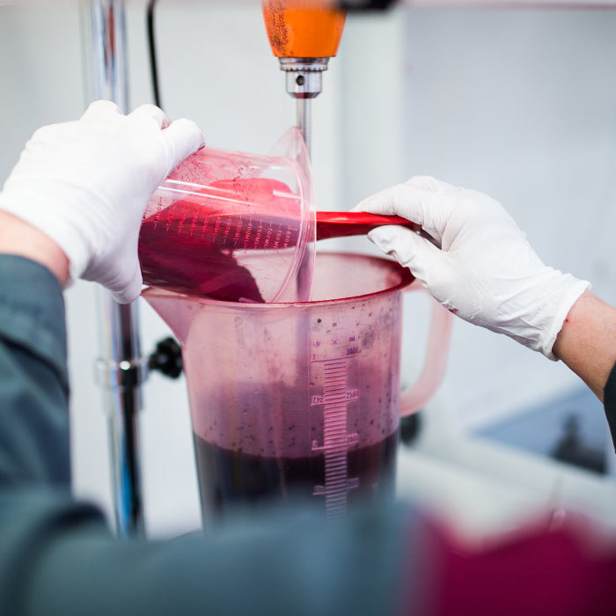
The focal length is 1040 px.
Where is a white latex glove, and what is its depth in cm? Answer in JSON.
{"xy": [475, 260], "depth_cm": 73.3}
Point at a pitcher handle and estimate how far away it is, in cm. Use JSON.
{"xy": [431, 358], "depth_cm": 80.2}
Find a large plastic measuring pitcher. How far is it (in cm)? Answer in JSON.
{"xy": [302, 385], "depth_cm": 69.4}
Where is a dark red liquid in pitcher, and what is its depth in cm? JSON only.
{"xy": [289, 474], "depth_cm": 70.4}
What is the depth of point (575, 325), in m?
0.73
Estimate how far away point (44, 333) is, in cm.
53.6
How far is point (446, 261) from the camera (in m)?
0.74
